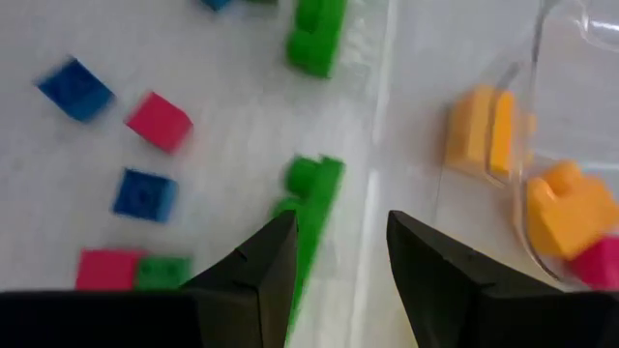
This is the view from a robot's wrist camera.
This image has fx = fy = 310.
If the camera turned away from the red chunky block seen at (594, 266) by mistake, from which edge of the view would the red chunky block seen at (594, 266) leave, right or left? Right.
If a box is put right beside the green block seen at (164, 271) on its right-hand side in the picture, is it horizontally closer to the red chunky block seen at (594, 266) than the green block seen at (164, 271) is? Yes.
